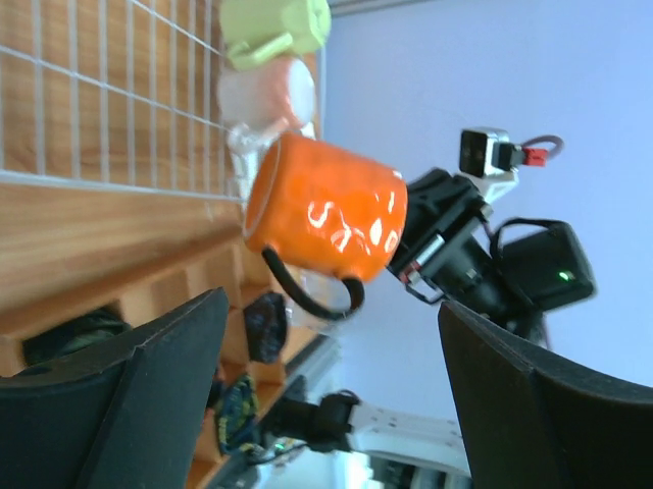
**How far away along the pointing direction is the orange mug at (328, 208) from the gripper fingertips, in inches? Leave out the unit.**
3.5

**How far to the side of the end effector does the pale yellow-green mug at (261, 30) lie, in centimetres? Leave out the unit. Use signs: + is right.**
-8.9

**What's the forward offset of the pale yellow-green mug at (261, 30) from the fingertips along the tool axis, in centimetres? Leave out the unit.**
39.4

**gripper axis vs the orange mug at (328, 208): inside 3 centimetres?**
Nope

